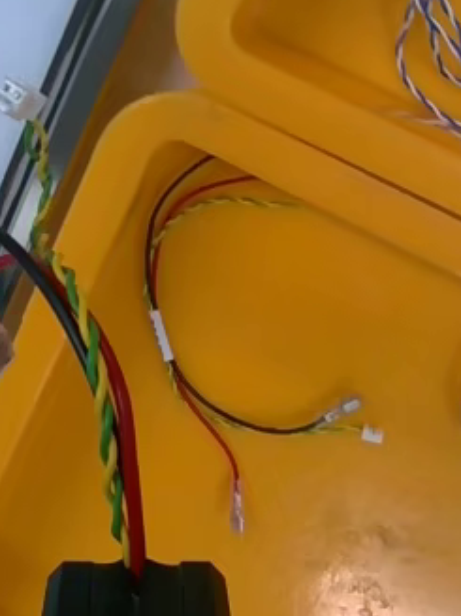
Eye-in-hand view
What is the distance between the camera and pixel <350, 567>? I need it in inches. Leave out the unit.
14.0
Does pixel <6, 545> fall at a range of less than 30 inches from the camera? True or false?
True.
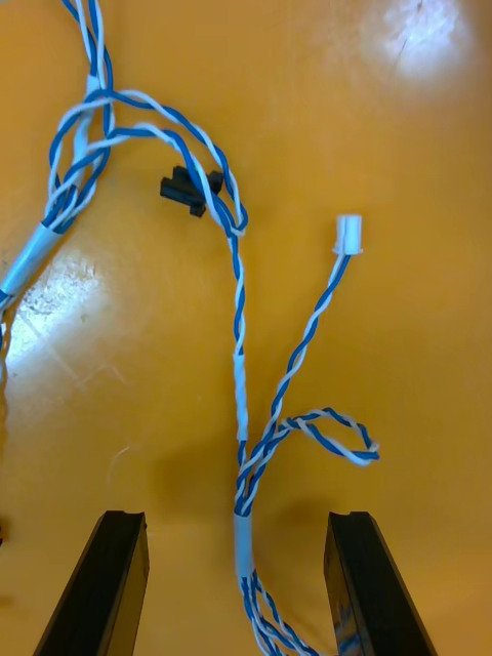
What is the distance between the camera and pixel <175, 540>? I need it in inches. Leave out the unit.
4.6
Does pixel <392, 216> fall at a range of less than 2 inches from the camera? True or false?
False.
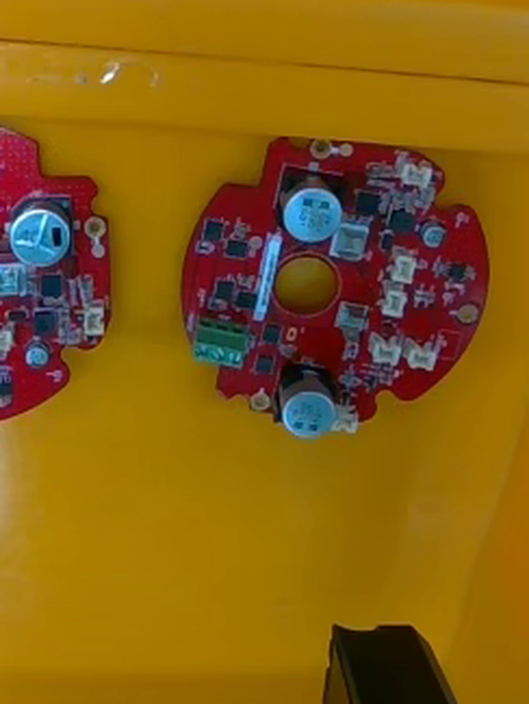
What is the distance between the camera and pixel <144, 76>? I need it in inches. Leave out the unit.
6.5
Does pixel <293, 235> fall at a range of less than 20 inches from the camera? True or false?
True.
